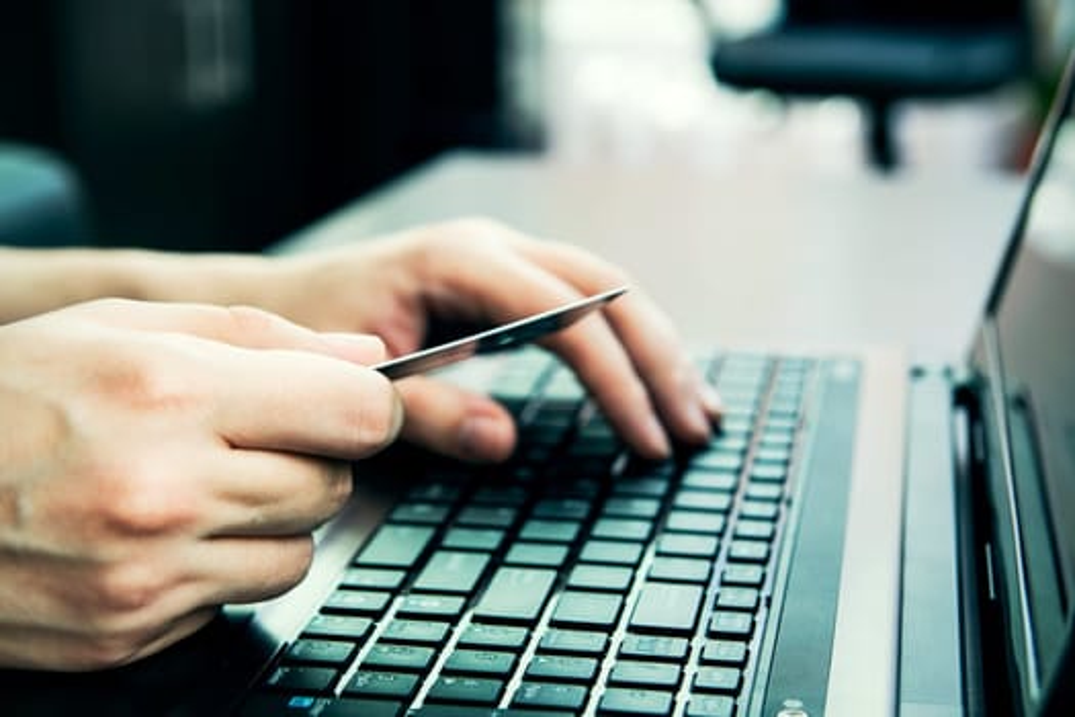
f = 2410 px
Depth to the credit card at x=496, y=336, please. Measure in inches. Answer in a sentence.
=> The z-distance from the camera to the credit card at x=496, y=336 is 22.9 inches.
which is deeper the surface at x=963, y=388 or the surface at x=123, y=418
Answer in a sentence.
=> Looking at the surface at x=963, y=388 and the surface at x=123, y=418, the one further back is the surface at x=963, y=388.
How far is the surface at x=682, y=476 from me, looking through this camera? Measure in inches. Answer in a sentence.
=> Along the camera's viewing axis, the surface at x=682, y=476 is 27.1 inches out.
